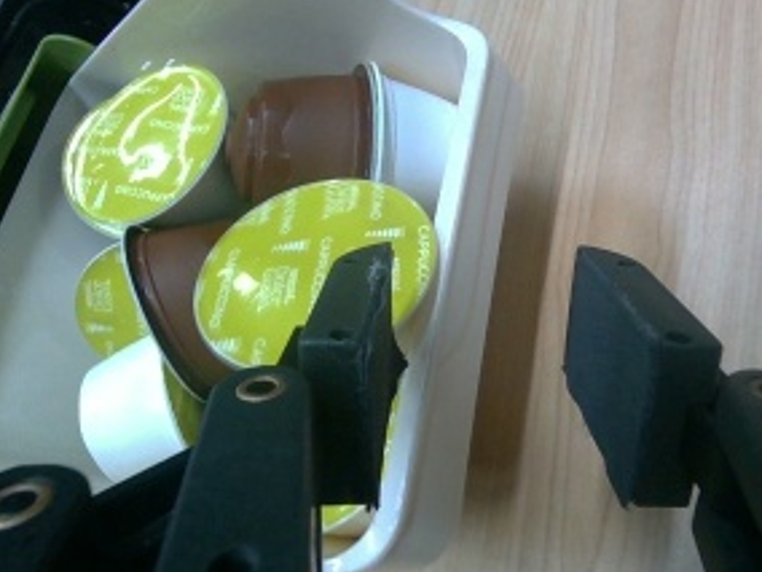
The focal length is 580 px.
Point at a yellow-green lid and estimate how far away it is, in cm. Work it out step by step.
Position in the image: (143, 146)
Opposite edges: (70, 202), (222, 92)
Span in the image = sqrt((222 - 70)^2 + (202 - 92)^2) = 188 px
Actual span: about 5.5 cm
Distance from the camera = focal length * actual span / span in the image = 580 * 5.5 / 188 = 17.0 cm
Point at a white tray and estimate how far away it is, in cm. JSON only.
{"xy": [256, 14], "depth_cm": 15.6}
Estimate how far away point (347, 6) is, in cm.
14.7
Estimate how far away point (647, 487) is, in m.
0.079
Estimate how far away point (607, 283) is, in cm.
8.9
